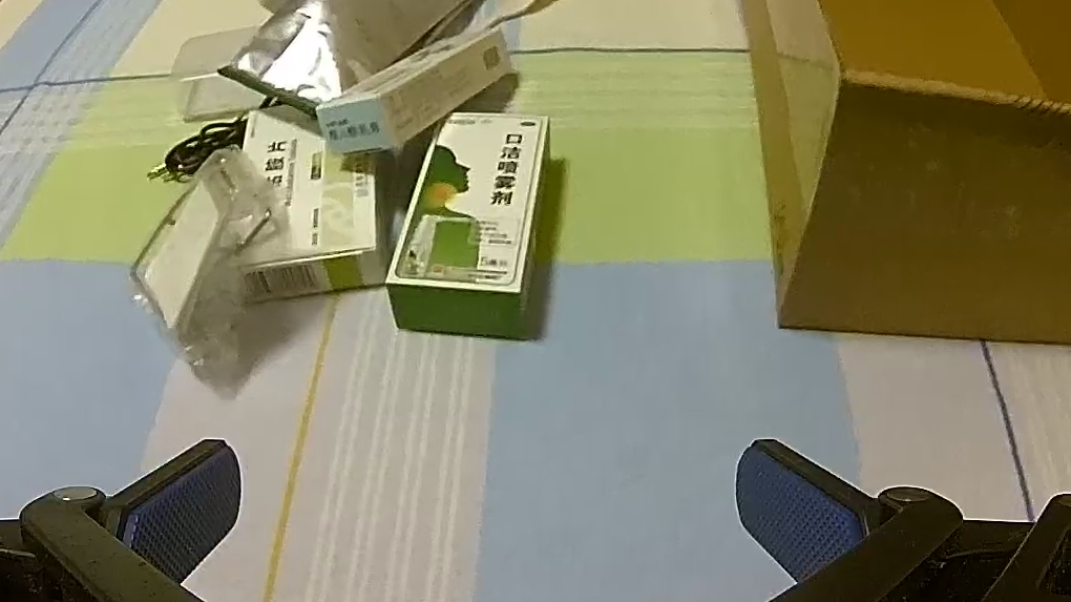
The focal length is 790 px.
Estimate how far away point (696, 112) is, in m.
0.427
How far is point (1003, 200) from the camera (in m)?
0.246
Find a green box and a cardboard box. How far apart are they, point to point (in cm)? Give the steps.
Green box: at (462, 263), depth ≈ 32.6 cm
Cardboard box: at (1005, 140), depth ≈ 22.8 cm
Difference across the image ≈ 19.3 cm
Depth difference = 32.6 - 22.8 = 9.8 cm
Straight-line distance = √(difference across the image² + depth difference²) = √(19.3² + 9.8²) = 21.6 cm
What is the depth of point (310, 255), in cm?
34.6
